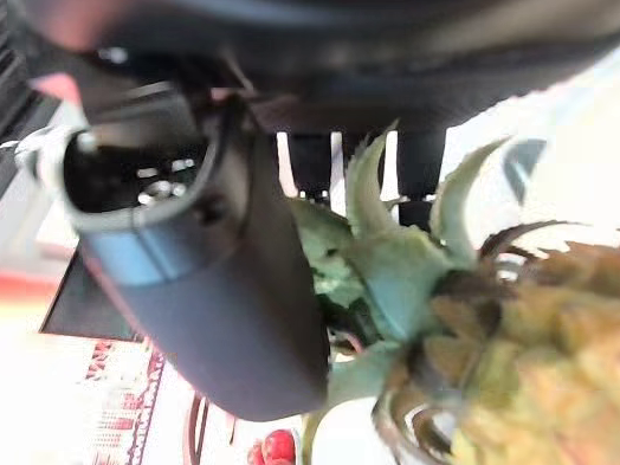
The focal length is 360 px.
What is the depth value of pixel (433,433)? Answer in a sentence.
I'd say 97 millimetres.
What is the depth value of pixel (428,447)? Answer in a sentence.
I'd say 94 millimetres.
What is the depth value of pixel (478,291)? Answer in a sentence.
I'd say 94 millimetres.
